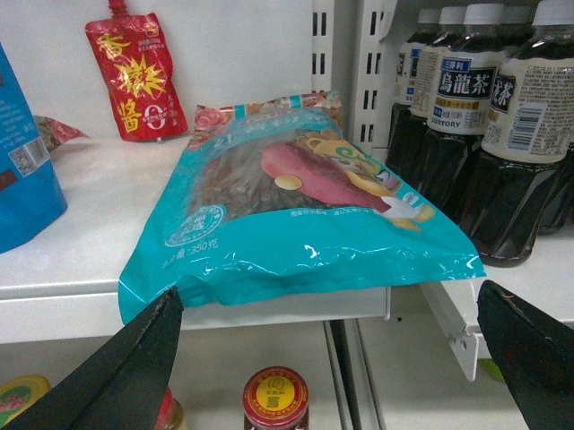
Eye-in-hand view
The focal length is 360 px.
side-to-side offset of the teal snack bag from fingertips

1.4 centimetres to the left

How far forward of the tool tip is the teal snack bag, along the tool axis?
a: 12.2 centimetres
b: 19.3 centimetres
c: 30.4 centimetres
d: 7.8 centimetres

a

